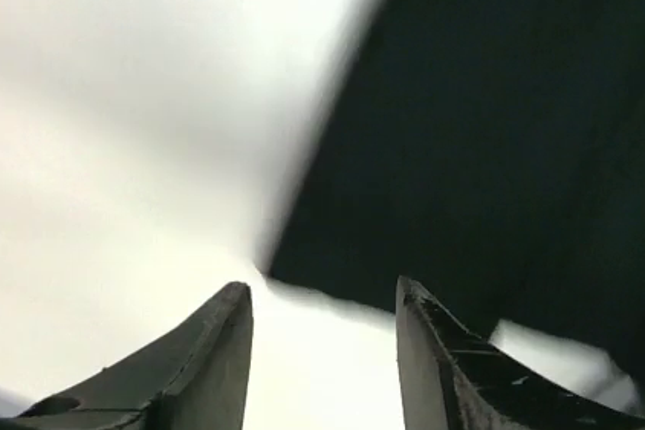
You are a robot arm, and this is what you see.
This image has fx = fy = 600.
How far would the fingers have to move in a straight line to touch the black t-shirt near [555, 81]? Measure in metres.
Approximately 0.139 m.
